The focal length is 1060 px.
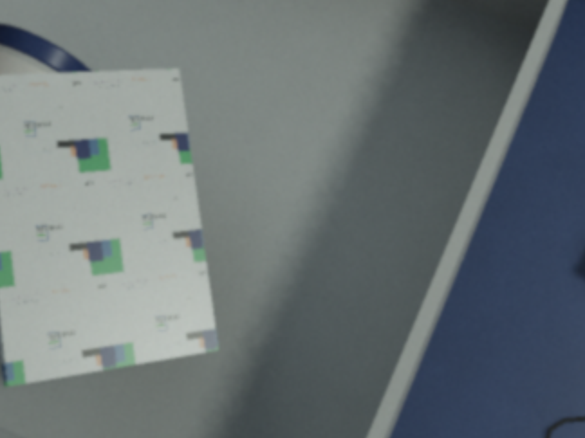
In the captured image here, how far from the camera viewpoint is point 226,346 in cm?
69.0

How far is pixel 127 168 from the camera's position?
2.075 ft

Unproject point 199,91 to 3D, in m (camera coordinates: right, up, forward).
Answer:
(-0.064, 0.089, 0.740)

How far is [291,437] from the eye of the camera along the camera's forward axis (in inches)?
26.45

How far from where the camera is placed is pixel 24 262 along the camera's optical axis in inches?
23.75

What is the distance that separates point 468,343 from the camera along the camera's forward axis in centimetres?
68.1

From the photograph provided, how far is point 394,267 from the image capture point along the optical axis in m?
0.695

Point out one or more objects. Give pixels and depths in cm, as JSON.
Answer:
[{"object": "book", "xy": [91, 222], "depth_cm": 62.0}]

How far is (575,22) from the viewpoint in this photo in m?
0.736

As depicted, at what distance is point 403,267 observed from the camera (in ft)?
2.280
